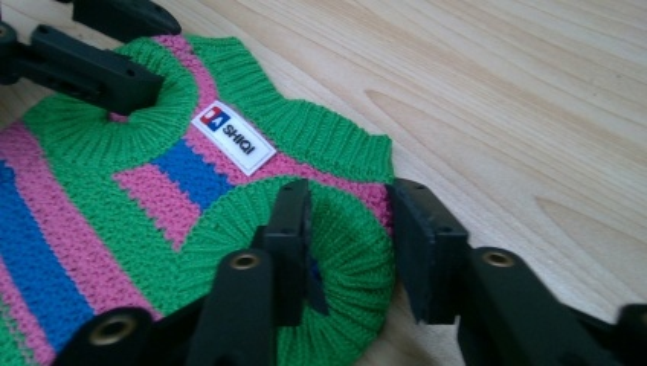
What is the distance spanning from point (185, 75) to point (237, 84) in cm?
2.2

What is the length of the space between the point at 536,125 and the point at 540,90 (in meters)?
0.02

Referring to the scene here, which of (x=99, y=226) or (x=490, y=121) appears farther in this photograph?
(x=490, y=121)

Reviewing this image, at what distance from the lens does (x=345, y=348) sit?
79 mm

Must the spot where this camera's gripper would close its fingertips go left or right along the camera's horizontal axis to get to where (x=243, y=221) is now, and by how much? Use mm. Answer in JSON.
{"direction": "left", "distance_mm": 32}

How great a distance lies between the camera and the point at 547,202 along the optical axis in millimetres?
114

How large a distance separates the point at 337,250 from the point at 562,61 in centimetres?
13.1

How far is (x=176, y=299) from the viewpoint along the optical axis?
0.289 ft

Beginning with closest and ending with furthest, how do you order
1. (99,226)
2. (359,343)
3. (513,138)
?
(359,343) → (99,226) → (513,138)

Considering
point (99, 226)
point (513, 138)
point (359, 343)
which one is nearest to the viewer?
point (359, 343)

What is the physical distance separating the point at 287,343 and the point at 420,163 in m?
0.08

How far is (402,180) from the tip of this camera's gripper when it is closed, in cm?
2.3

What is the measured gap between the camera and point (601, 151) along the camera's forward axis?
12.0 cm

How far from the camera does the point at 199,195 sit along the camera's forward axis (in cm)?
10.3

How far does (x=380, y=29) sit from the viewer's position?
16.0 cm

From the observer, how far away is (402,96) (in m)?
0.14

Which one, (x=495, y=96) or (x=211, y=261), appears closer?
(x=211, y=261)

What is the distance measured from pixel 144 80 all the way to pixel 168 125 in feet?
0.06

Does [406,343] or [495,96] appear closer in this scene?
[406,343]

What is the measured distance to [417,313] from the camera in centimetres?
7.5

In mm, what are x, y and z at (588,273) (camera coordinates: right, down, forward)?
(82, 28, 102)

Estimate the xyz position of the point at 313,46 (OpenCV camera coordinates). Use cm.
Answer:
(-0.4, -6.5, 15.9)

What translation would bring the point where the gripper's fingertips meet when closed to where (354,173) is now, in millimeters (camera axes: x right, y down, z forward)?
(1, -9, -12)

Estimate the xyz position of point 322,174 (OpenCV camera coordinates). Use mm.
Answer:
(0, -2, 102)

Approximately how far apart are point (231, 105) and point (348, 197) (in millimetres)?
63

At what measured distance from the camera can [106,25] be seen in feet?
0.49

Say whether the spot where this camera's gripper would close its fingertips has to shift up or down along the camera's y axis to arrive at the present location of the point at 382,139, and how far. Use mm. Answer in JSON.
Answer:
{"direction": "up", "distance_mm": 22}
